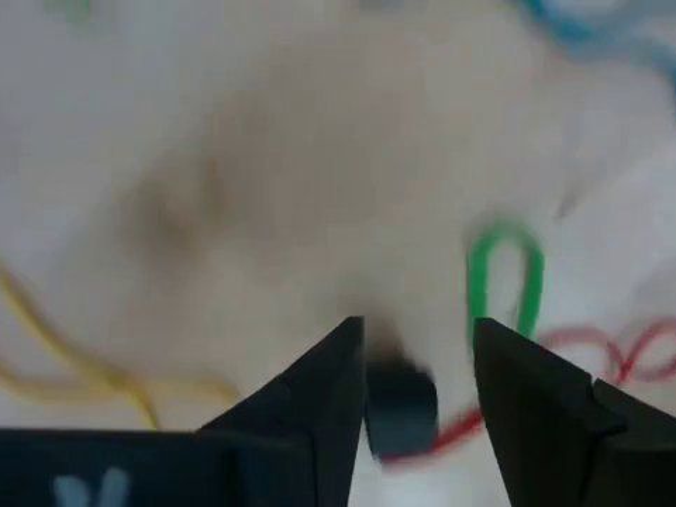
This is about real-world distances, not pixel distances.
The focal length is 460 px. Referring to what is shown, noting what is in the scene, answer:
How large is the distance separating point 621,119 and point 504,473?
0.392 feet

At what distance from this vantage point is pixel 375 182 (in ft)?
0.45

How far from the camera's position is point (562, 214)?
152mm

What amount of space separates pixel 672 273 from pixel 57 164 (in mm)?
212

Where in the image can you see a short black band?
[399, 409]

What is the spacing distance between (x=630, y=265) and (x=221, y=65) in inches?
6.18

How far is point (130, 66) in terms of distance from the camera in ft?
0.38

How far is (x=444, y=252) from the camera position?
0.15 meters

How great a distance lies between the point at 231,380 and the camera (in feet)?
0.51

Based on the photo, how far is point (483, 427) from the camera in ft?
0.61

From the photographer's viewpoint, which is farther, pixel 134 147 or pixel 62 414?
pixel 62 414

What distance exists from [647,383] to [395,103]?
0.555ft

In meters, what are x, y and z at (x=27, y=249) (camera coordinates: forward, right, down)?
(0.128, -0.085, -0.001)

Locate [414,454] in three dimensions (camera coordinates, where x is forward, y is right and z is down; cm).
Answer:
(15.1, 2.6, 6.8)

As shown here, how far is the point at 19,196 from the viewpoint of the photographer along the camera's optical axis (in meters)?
0.12

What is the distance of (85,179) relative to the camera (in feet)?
0.41
